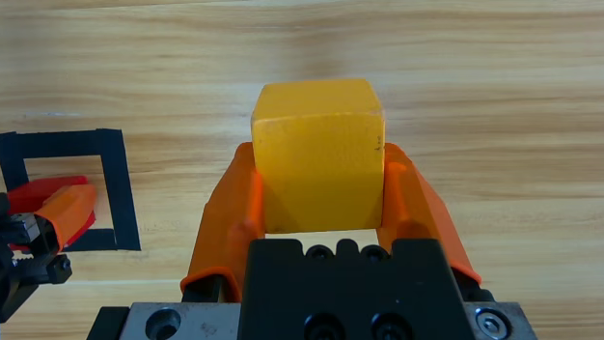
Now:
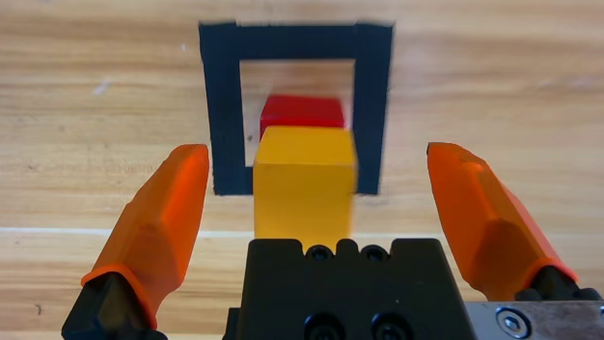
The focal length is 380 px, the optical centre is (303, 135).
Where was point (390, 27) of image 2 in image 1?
[120, 131]
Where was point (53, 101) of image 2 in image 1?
out of view
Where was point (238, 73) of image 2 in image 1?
[24, 167]
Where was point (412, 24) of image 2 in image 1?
[133, 130]
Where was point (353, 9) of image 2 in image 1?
[92, 121]
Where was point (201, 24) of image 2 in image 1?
out of view
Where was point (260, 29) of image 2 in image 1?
[33, 136]
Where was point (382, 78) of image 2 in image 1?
[122, 166]
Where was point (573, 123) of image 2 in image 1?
hidden
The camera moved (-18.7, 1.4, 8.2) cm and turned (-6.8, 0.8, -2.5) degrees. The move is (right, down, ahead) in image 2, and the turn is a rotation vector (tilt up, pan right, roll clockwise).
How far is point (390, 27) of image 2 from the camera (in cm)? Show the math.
In image 1: (120, 131)
Lens distortion: small
With the camera's turn undone = (120, 131) rotated by (6.8, -0.8, 2.5) degrees = (113, 77)
Disparity in x = 113 − 390 = -277 px
Pixels from centre = 113 − 303 = -190 px
Depth = (focal length × move right − pixels from centre × move ahead) ÷ disparity = (380 × (-18.7) − (-190) × 8.2) ÷ (-277) = (-7106 − (-1558)) ÷ (-277) = -5548 ÷ (-277) = 20.0 cm
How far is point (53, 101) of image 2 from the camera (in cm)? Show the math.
In image 1: out of view, so can't triangulate
Depth by eye ≈ 21.6 cm
